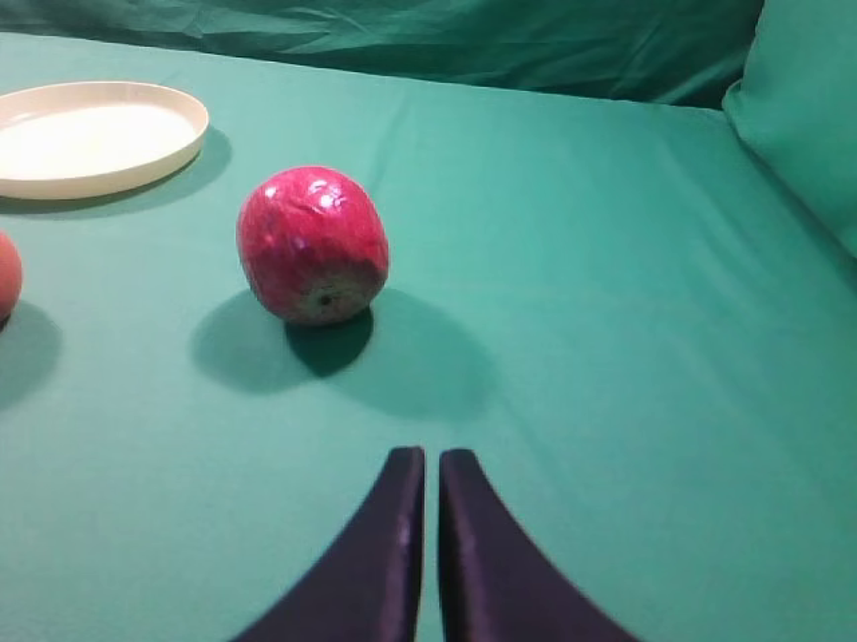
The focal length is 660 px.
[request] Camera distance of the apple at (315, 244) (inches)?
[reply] 12.0in
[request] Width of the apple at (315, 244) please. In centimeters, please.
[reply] 7.1cm
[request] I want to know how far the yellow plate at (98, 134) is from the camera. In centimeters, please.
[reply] 53.7cm
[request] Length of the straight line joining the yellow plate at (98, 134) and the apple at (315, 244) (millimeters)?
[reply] 335mm
